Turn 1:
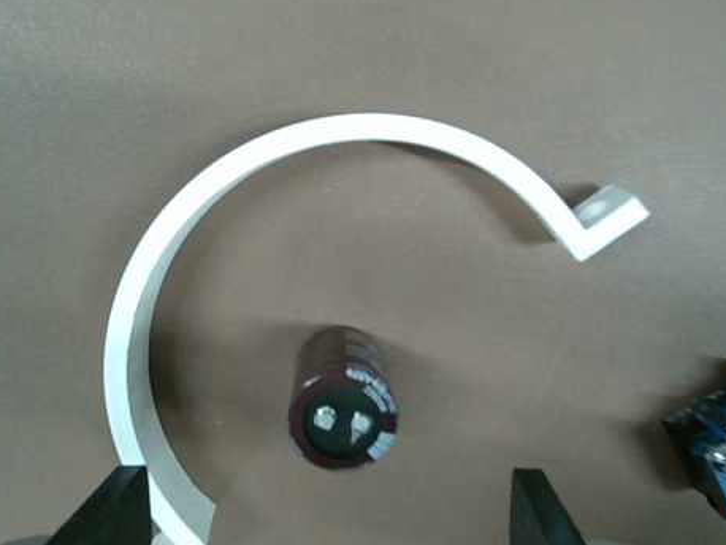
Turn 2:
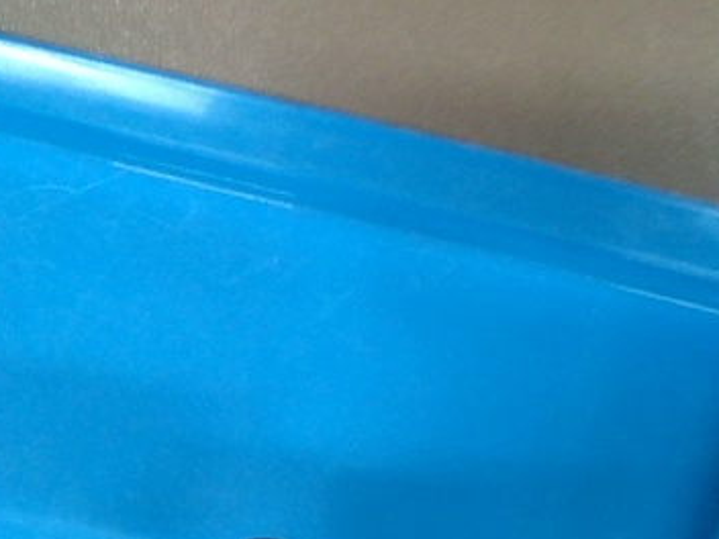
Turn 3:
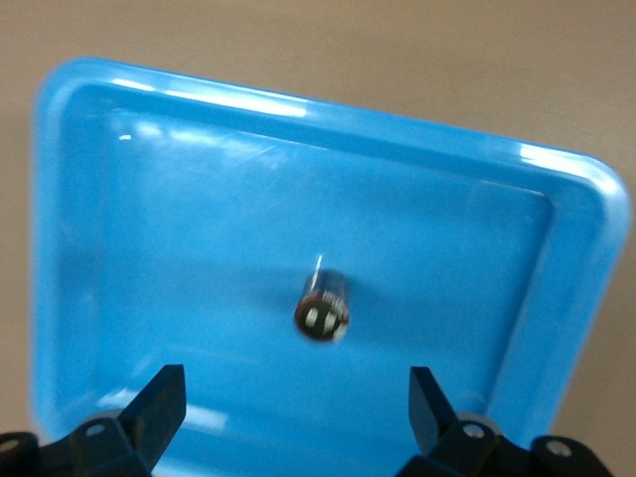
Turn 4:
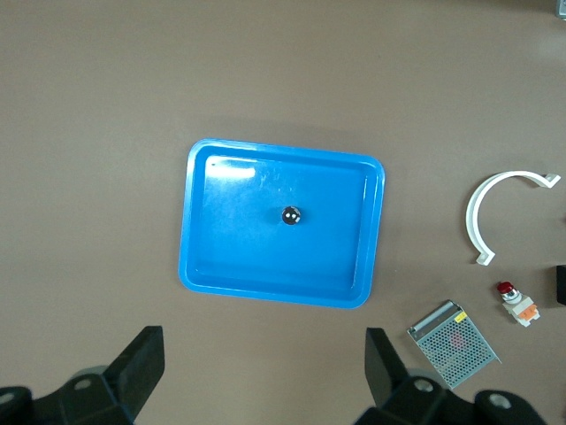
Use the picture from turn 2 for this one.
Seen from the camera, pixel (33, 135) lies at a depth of 7.5 in.
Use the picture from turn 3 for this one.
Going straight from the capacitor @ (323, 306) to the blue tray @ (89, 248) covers 6.6 in.
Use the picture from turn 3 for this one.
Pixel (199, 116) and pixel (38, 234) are 4.7 in apart.
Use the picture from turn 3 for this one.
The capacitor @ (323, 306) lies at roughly 7.8 in from the camera.
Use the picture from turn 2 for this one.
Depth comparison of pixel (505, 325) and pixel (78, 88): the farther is pixel (505, 325).
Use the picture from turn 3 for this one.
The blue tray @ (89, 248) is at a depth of 10.0 in.
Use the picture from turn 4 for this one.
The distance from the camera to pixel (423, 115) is 23.6 in.
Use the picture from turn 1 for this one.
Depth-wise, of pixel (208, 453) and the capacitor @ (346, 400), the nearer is the capacitor @ (346, 400).
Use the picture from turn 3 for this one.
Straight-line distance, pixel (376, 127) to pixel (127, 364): 9.3 in.
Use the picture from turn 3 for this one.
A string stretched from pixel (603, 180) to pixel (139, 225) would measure 10.7 in.
